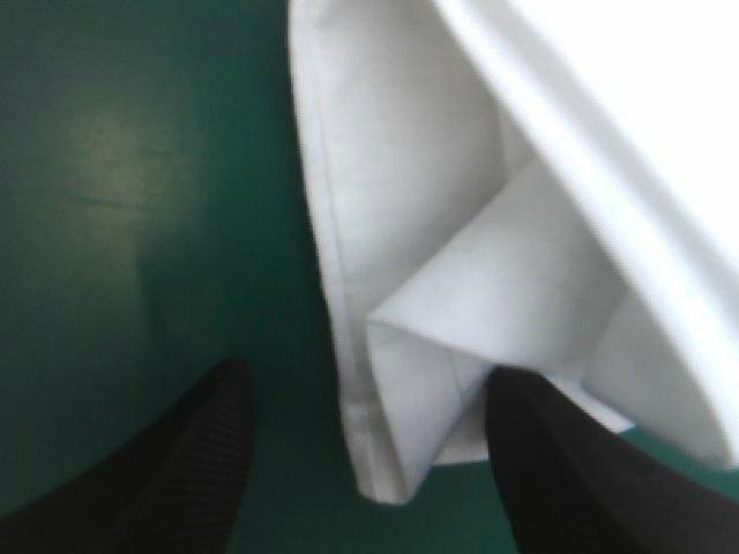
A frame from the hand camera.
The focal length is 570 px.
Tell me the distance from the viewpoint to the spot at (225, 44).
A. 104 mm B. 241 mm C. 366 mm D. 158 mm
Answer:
A
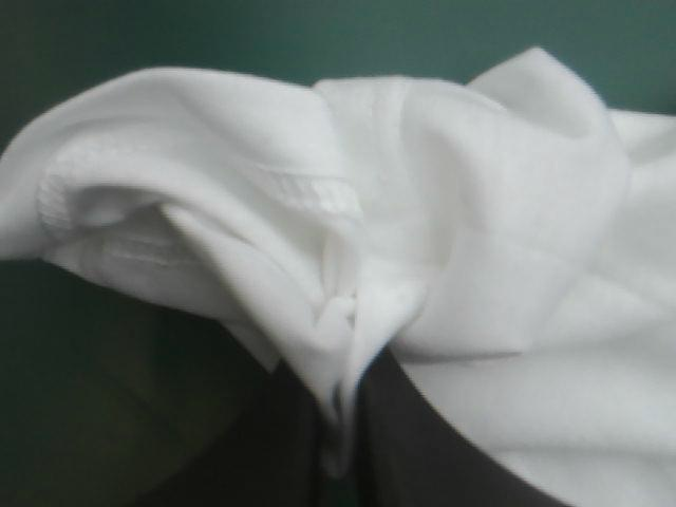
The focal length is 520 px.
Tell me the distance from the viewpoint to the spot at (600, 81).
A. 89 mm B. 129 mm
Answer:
B
